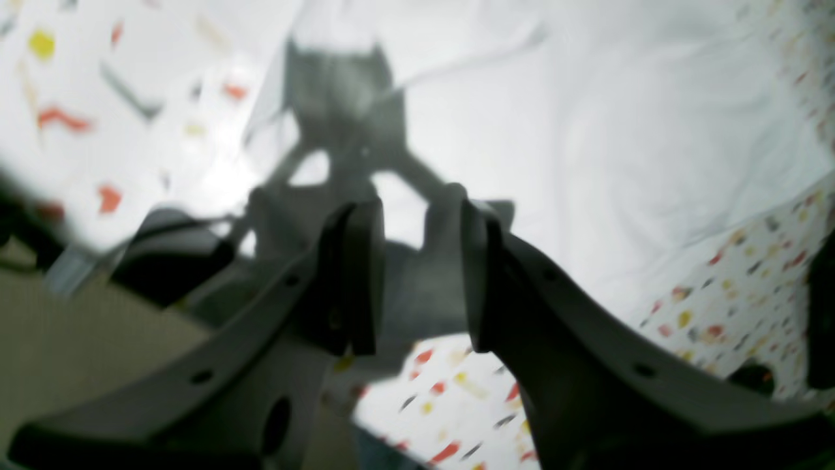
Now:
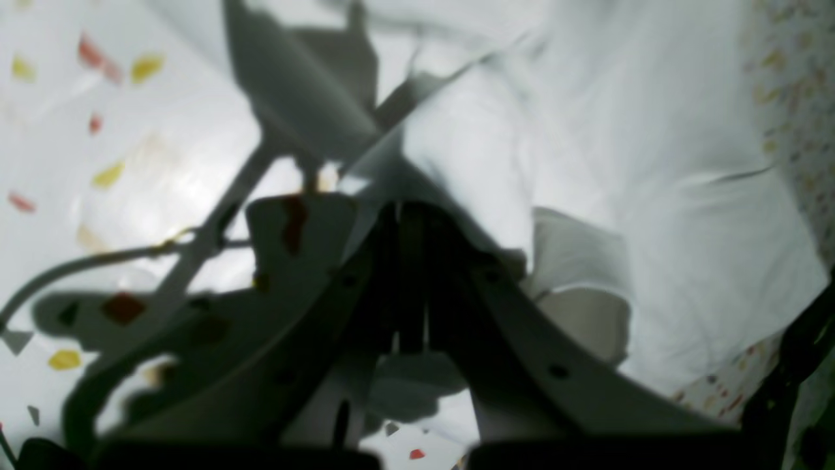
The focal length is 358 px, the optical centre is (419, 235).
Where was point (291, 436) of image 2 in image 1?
on the gripper
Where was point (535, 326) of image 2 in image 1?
on the gripper
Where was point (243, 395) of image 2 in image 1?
on the gripper
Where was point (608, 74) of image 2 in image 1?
out of view
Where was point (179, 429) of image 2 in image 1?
on the gripper
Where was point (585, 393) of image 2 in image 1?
on the gripper
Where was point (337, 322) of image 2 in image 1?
on the gripper
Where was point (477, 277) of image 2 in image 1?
on the gripper
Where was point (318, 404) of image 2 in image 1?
on the gripper
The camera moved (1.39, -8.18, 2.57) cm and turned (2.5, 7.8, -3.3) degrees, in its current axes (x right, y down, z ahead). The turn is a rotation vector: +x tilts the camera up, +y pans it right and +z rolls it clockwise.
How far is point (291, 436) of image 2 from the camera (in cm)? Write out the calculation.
Same point in image 1: it moves with the camera, so can't triangulate
Estimated depth: about 4.9 cm
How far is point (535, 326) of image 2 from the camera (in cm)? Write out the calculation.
Same point in image 1: it moves with the camera, so can't triangulate
Estimated depth: about 6.7 cm
